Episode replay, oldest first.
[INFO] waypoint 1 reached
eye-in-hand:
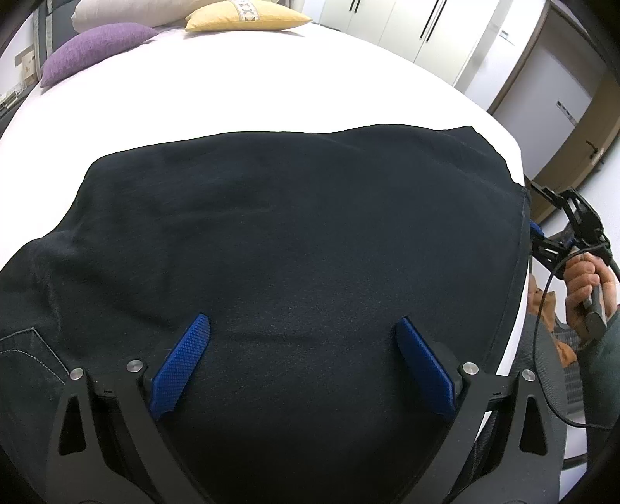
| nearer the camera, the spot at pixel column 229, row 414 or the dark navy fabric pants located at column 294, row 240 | the spot at pixel column 229, row 414 |
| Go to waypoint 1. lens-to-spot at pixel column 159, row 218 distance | 4.9 in |
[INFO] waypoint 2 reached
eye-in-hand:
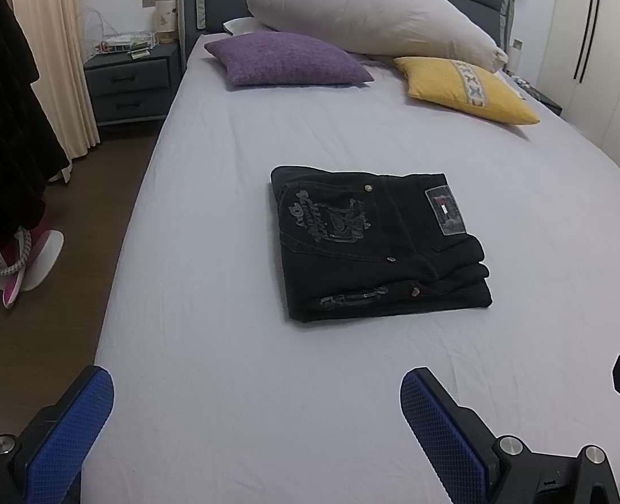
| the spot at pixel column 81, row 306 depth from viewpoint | 40.5 in |
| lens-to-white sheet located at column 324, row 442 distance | 9.6 in |
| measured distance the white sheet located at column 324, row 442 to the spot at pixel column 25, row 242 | 52.0 in |
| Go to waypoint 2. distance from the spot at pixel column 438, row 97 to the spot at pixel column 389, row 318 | 29.1 in |
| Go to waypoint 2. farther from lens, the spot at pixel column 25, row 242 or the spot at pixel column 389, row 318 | the spot at pixel column 25, row 242 |
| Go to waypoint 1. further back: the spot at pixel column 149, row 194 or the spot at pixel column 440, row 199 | the spot at pixel column 440, row 199 |
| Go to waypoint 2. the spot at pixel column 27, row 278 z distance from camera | 40.7 in |
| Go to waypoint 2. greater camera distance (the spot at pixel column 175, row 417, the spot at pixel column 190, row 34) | the spot at pixel column 190, row 34 |
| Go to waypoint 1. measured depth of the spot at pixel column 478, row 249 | 5.8 in |
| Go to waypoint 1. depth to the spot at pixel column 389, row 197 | 6.0 in |
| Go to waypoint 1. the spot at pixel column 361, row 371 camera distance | 4.1 in |
